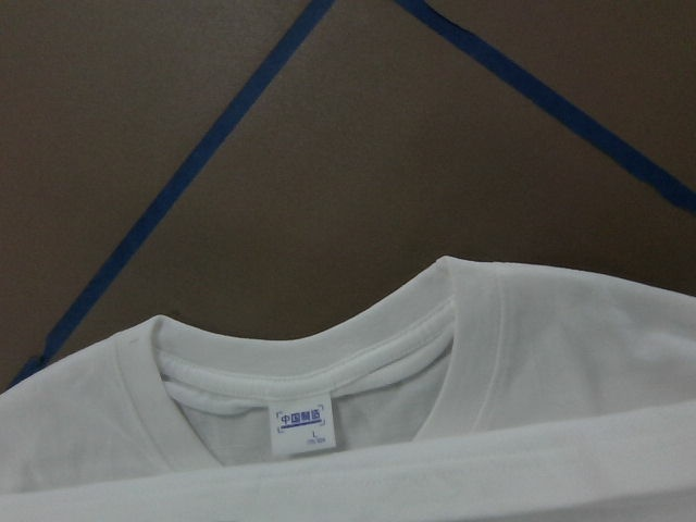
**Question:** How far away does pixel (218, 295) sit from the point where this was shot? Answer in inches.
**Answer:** 10.0 inches

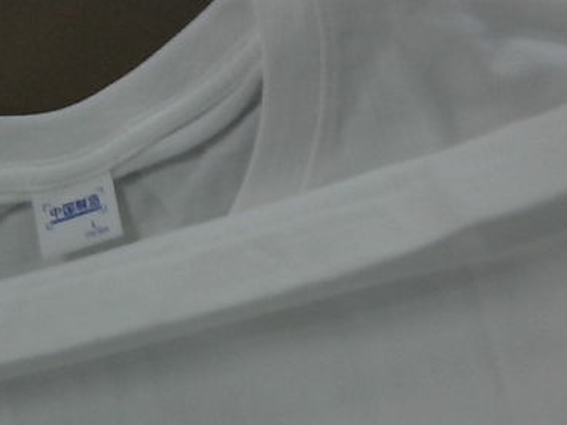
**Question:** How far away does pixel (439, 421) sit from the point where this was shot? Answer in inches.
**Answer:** 9.8 inches

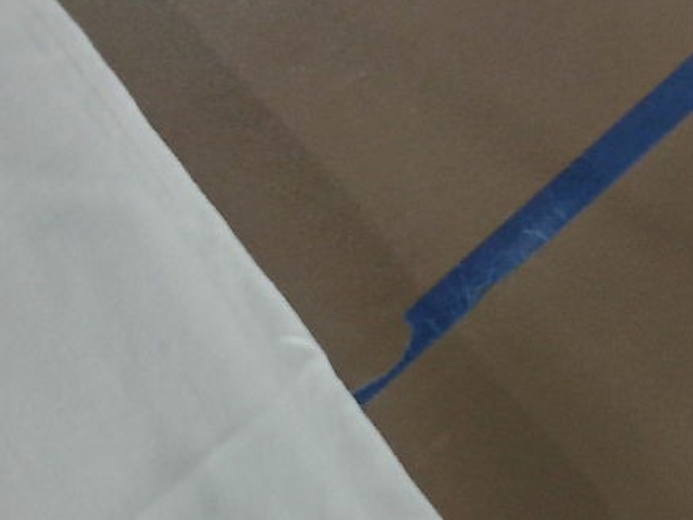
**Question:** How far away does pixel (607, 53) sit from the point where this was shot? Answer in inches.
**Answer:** 6.9 inches

